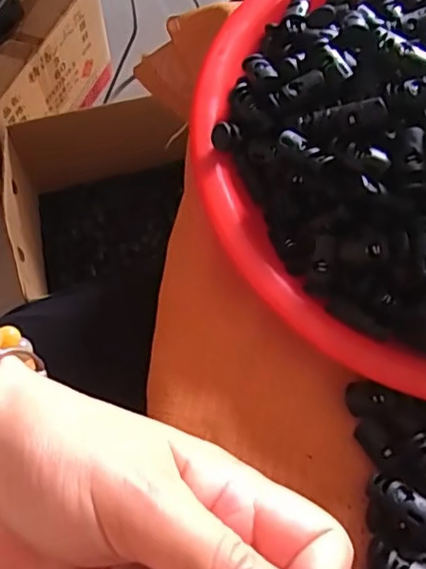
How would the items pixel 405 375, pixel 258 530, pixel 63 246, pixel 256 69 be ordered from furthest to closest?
pixel 63 246, pixel 256 69, pixel 405 375, pixel 258 530

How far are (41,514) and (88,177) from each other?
2.264 feet

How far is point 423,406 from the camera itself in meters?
0.262

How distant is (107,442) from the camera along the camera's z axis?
18.1 centimetres

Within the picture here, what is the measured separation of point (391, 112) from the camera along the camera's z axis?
0.268 m

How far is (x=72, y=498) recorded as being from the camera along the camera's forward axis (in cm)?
17.0

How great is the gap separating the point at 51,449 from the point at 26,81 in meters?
0.639

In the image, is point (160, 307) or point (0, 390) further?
point (160, 307)

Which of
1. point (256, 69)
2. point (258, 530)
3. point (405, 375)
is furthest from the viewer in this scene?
point (256, 69)

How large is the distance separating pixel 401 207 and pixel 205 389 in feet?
0.381

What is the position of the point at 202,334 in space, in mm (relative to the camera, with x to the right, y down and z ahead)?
(-5, 23, 286)

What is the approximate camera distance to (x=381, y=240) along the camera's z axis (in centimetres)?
25.7

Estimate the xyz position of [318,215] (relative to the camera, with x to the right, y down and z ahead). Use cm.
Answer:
(4.7, -3.1, 27.3)

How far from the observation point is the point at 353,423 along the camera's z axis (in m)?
0.274

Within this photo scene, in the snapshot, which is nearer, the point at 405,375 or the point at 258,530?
the point at 258,530

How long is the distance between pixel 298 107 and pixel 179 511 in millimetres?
191

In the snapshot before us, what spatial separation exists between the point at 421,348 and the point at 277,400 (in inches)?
2.55

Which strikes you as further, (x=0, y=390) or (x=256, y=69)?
(x=256, y=69)

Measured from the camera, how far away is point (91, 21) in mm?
792

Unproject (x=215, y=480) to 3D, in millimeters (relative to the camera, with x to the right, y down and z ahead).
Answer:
(0, 59, 192)

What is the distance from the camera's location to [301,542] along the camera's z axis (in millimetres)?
189

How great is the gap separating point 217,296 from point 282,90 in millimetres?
103

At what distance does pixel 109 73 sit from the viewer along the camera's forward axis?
91.1cm
